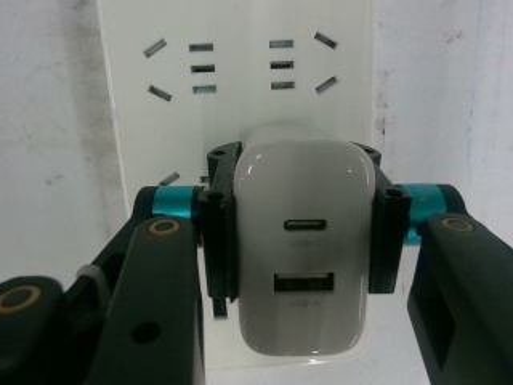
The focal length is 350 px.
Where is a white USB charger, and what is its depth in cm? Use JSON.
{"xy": [303, 241], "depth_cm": 8.7}
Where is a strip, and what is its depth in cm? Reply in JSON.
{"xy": [239, 72], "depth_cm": 11.2}
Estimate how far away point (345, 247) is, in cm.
8.7
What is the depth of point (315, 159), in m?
0.081
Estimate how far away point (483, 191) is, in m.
0.157
